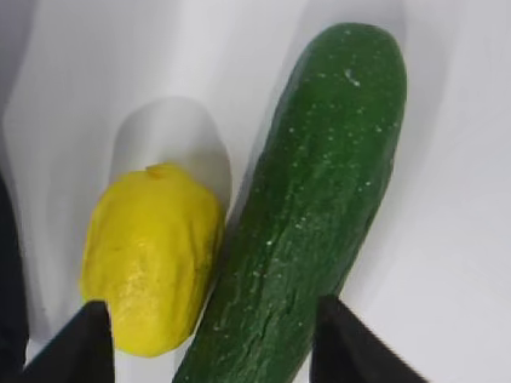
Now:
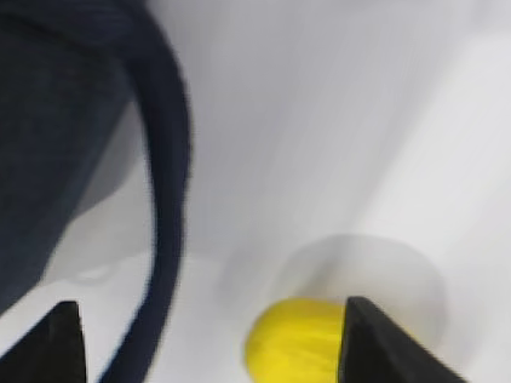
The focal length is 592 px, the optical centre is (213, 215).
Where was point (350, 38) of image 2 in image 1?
out of view
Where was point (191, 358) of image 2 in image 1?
out of view
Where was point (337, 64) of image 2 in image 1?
out of view
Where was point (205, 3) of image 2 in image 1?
out of view
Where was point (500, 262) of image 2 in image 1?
[190, 56]
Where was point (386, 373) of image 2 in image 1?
on the gripper
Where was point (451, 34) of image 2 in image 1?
out of view
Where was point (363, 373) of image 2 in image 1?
on the gripper
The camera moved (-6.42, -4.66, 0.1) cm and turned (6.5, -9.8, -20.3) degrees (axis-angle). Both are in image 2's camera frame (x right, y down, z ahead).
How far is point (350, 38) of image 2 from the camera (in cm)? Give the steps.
In image 1: out of view, so can't triangulate
Depth ≈ 25.9 cm
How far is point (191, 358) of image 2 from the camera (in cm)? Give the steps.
In image 1: out of view, so can't triangulate
Depth ≈ 29.5 cm
